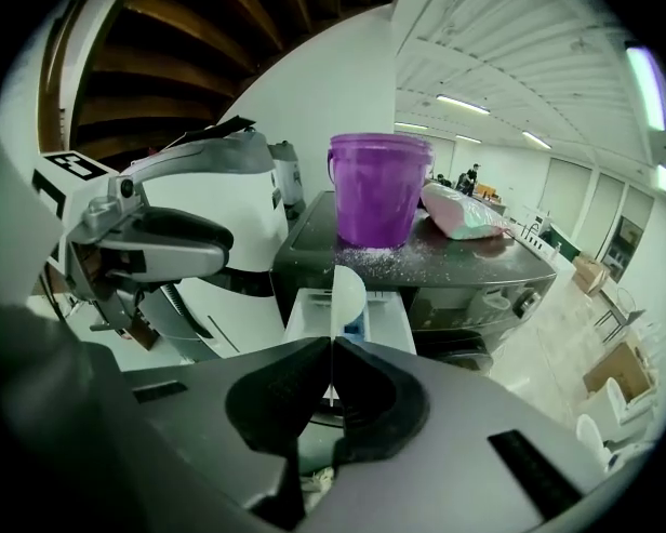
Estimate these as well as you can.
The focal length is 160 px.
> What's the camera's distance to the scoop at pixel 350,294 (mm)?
125 millimeters.
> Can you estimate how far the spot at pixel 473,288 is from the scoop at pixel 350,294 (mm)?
191 millimeters.
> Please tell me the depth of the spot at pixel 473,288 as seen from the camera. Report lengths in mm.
188 millimeters.
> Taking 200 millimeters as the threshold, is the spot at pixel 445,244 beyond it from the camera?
Yes.
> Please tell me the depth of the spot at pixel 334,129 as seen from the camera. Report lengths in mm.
1153 millimeters.
